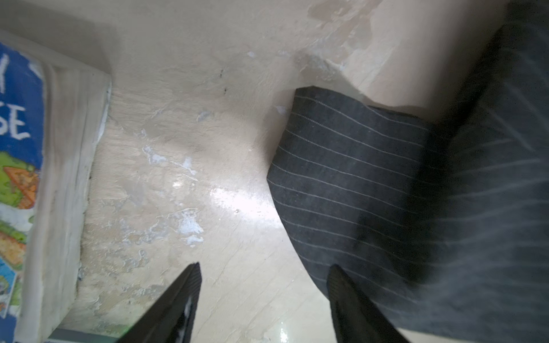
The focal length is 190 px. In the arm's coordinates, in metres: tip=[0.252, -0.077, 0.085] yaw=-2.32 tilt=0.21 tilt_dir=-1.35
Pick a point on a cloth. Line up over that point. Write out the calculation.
Cloth: at (409, 201)
Spot straight below the gripper: (251, 202)
Gap right in the picture ≈ 0.128 m
Gap up in the picture ≈ 0.004 m
Picture right, in the arm's axes = (cos(yaw), sin(yaw)) = (cos(-2.32), sin(-2.32)) = (-0.681, -0.732)
Picture up, in the arm's axes = (-sin(yaw), cos(yaw)) = (0.732, -0.681)
Move = gap right * picture right + gap up * picture up = 0.128 * (-0.681, -0.732) + 0.004 * (0.732, -0.681) = (-0.084, -0.096) m
New position = tip + move = (0.252, -0.077) + (-0.084, -0.096) = (0.168, -0.173) m
Length of the move = sqrt((-0.084)^2 + (-0.096)^2) = 0.128 m
Already lined up (within 0.02 m)? 0.128 >= 0.02, so no
